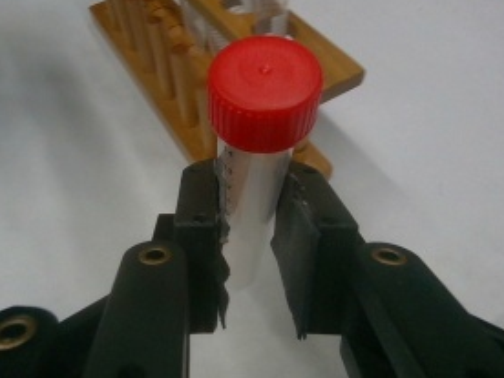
If the camera panned right, would the wooden rack at <137, 19>'s distance from the centre of the view grow?
a) yes
b) no
a

Suppose another picture is butted against this photo's right edge. Is the wooden rack at <137, 19> nearer that shared border than the opposite edge?
a) yes
b) no
b

